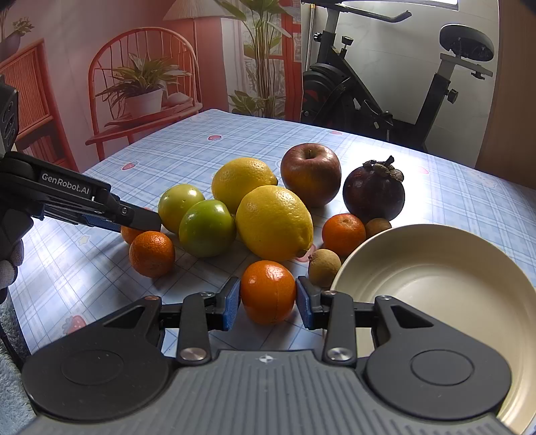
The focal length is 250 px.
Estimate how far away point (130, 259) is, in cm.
17.3
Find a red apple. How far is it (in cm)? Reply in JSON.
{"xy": [310, 166], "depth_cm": 22.3}
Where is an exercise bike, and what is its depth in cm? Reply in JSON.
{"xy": [337, 101], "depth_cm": 101.4}
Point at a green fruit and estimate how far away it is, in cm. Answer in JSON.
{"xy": [207, 230], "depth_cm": 17.8}
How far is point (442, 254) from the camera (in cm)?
17.6
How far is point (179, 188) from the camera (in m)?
0.21
